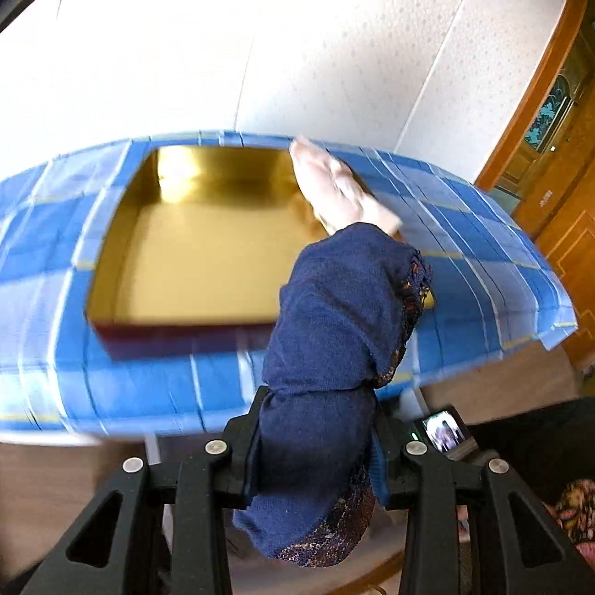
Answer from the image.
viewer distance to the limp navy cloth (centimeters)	9.6
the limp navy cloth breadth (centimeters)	4.1
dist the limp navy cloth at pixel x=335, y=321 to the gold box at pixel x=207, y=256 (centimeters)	22.5
